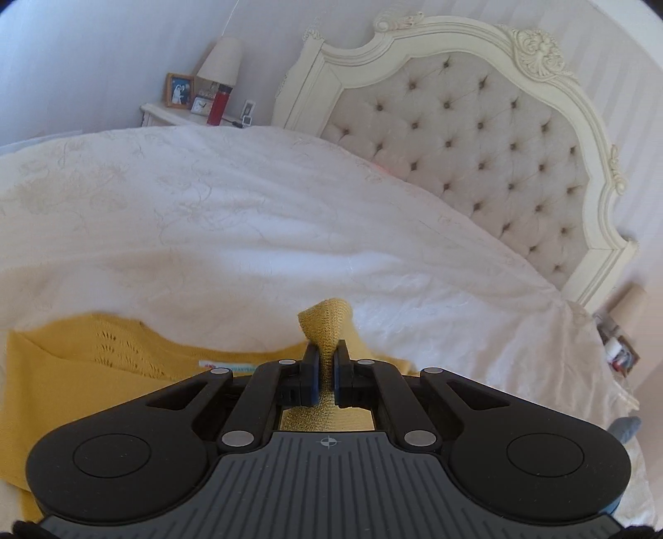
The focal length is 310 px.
* **true distance the point at (139, 86) to the point at (468, 294):** 155 cm.
* **the point at (318, 162) observed depth:** 88 cm.
* **lens-to-point at (439, 224) distance:** 88 cm.
* **the point at (139, 86) depth (from camera):** 104 cm.
